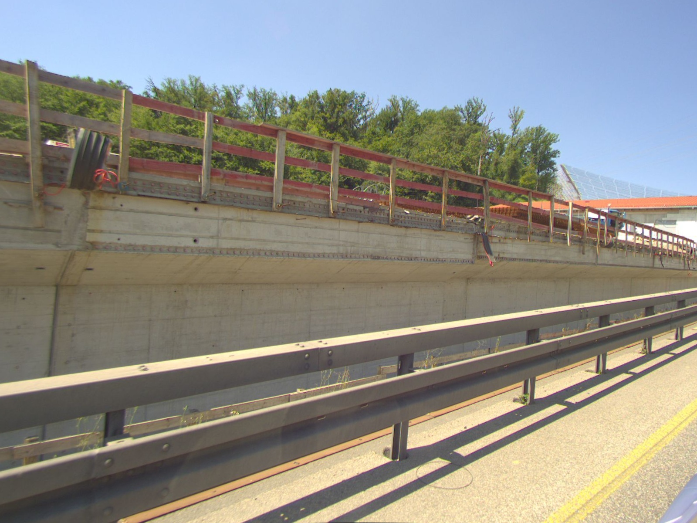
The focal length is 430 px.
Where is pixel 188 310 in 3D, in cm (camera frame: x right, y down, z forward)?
(-302, 90, 833)

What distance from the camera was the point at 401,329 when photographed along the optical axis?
479 inches

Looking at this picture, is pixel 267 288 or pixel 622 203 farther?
pixel 622 203

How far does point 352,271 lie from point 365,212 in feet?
4.79

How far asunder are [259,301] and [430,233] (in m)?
4.74

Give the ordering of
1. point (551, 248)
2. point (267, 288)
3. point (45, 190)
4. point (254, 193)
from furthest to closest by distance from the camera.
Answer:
point (551, 248) → point (267, 288) → point (254, 193) → point (45, 190)

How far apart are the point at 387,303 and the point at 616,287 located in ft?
62.5

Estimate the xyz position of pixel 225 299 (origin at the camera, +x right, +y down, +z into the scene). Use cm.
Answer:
(-245, 73, 876)

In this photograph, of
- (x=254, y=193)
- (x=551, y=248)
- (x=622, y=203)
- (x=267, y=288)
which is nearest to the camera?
(x=254, y=193)

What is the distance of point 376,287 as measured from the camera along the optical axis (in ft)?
37.6

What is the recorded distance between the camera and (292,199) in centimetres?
854

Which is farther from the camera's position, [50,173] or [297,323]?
[297,323]

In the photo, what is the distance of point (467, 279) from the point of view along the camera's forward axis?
14.4 meters

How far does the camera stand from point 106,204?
649 centimetres

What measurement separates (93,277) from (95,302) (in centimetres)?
45

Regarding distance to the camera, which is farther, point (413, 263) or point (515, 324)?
point (515, 324)

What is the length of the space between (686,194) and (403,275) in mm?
52614

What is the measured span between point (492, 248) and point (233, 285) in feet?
24.6

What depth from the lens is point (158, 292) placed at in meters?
7.98

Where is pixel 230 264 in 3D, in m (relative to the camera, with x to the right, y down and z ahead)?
(-2.19, 0.05, 8.12)

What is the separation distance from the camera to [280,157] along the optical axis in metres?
8.24

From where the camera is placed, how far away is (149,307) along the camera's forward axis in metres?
7.87

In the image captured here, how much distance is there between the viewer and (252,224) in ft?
26.2
